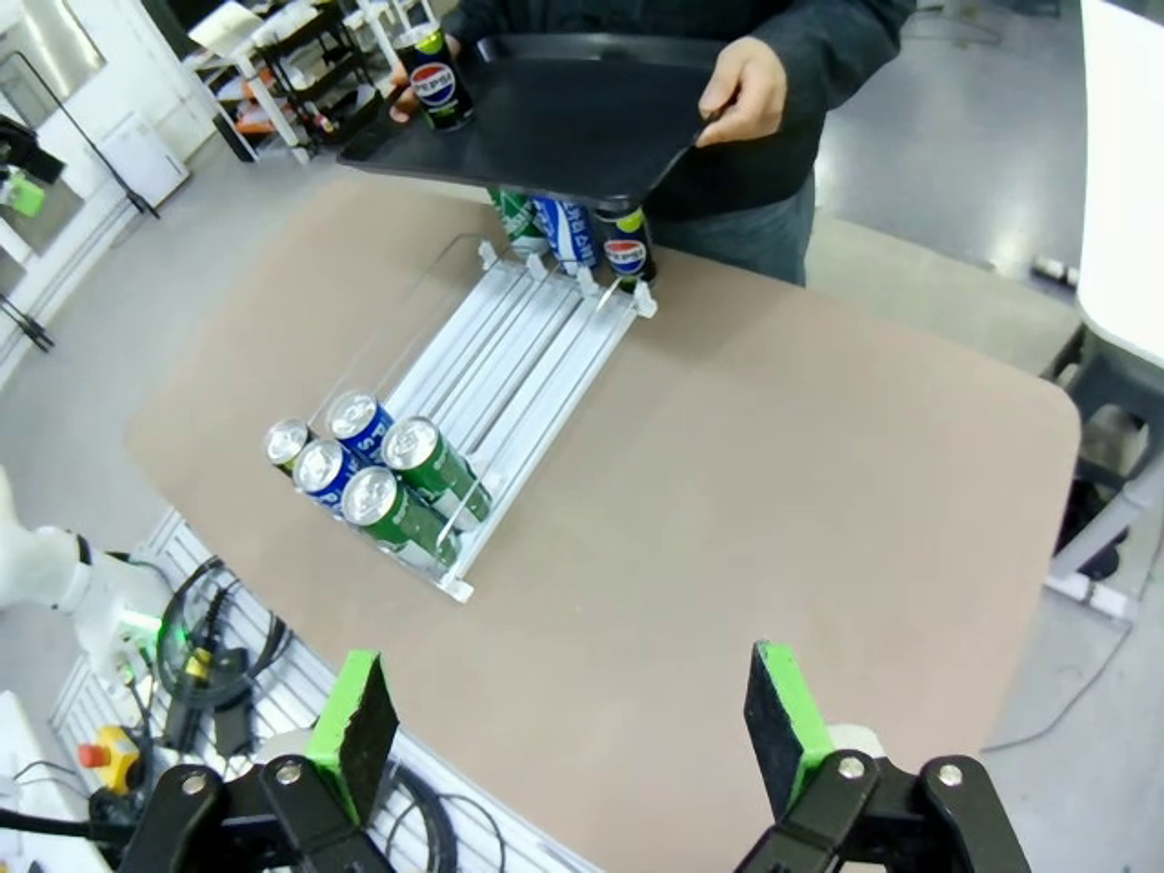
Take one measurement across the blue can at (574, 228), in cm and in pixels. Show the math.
Actual size ≈ 5.0 cm
Edges: (548, 237), (590, 223)
Size in the image = √((590 − 548)² + (237 − 223)²) = 44 px
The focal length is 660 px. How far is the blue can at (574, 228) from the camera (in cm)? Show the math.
Depth = focal length × actual size ÷ size in the image = 660 × 5.0 ÷ 44 = 75.0 cm
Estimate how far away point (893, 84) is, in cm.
219.2
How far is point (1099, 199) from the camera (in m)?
0.656
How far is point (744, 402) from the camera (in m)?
0.632
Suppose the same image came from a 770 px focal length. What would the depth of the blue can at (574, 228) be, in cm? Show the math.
Depth = focal length × actual size ÷ size in the image = 770 × 5.0 ÷ 44 = 87.5 cm
